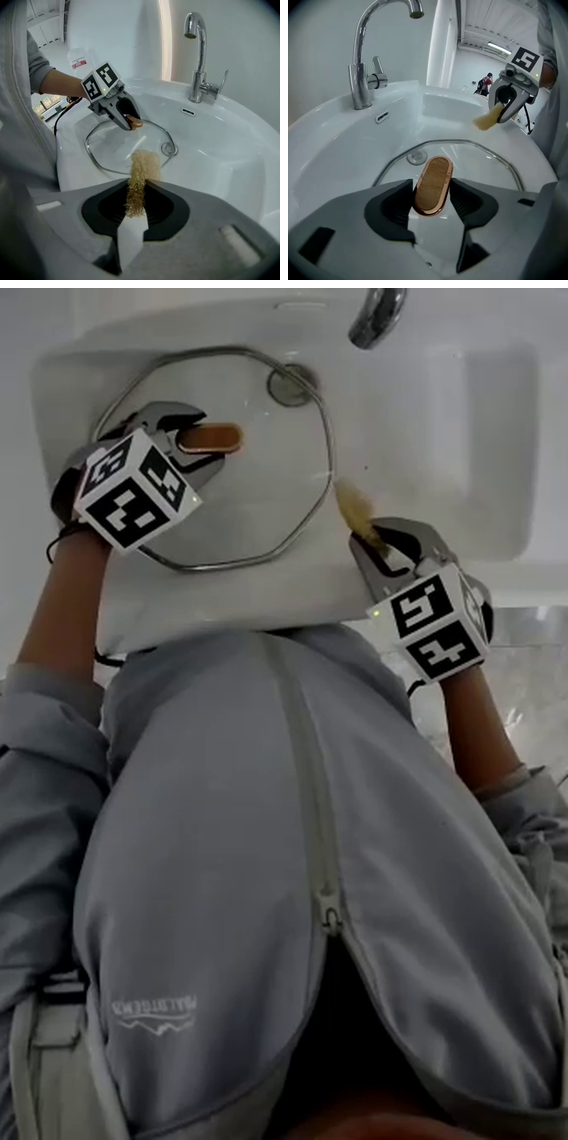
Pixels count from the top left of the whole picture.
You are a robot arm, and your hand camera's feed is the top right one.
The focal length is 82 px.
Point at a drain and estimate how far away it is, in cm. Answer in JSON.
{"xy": [415, 158], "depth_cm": 25.2}
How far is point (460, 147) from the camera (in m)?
0.309
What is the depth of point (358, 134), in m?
0.128
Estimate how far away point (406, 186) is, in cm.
7.2
